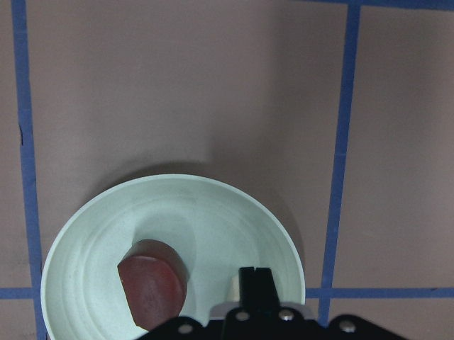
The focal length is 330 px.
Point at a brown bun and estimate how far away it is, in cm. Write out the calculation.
Location: (152, 282)
Opposite edges: (125, 292), (185, 272)
Size in pixels = sqrt((185 - 125)**2 + (292 - 272)**2) = 63 px
Actual size ~ 4.4 cm
Distance = focal length * actual size / size in pixels = 330 * 4.4 / 63 = 23.0 cm
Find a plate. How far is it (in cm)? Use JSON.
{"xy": [212, 205], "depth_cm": 25.9}
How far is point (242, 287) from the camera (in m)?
0.137
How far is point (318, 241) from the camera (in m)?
0.275
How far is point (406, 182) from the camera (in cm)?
27.1
